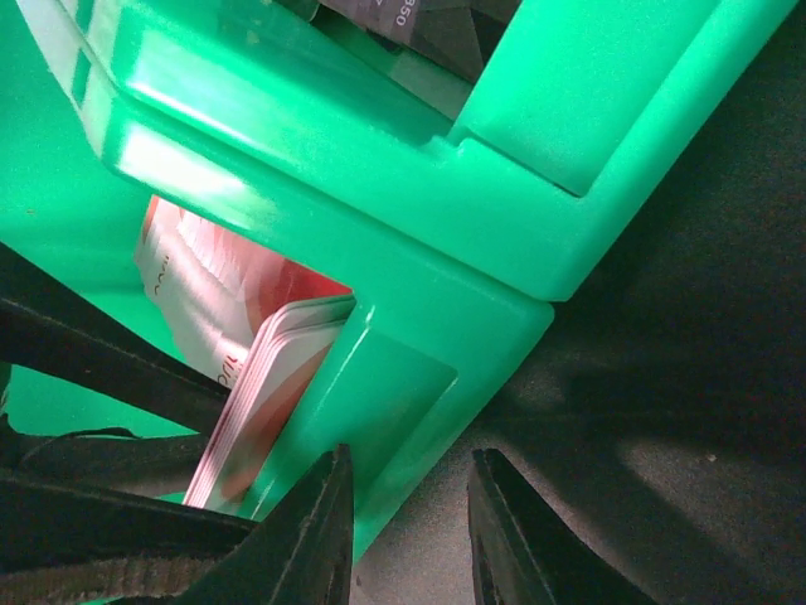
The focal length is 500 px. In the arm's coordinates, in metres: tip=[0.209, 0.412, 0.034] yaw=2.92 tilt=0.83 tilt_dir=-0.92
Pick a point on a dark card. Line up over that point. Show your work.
Dark card: pixel (422, 19)
Going straight down, the gripper lands at: (412, 475)
Error right in the picture: about -0.006 m (measured in the arm's xy plane; from this camera angle, the point appears right of the landing spot)
Error up in the picture: about 0.100 m
Picture right, in the arm's axes = (cos(yaw), sin(yaw)) = (cos(2.92), sin(2.92)) = (-0.976, 0.220)
Picture up, in the arm's axes = (-sin(yaw), cos(yaw)) = (-0.220, -0.976)
Move = error right * picture right + error up * picture up = -0.006 * (-0.976, 0.220) + 0.100 * (-0.220, -0.976) = (-0.016, -0.099) m
Goal = tip + move = (0.209, 0.412) + (-0.016, -0.099) = (0.193, 0.313) m
Distance to move = sqrt((-0.016)^2 + (-0.099)^2) = 0.100 m
Lined up before the move (within 0.02 m)? 0.100 >= 0.02, so no
